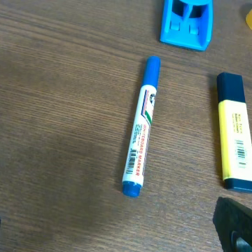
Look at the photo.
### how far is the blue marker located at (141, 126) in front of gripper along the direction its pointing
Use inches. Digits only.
4.0

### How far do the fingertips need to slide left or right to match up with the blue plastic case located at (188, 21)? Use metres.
right 0.093

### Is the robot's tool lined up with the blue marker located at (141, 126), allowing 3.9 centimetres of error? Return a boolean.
True

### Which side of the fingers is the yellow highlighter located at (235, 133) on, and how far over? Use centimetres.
right 11.1

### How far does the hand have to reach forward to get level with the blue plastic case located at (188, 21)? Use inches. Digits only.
8.8

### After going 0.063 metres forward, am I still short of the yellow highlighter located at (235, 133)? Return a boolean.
True

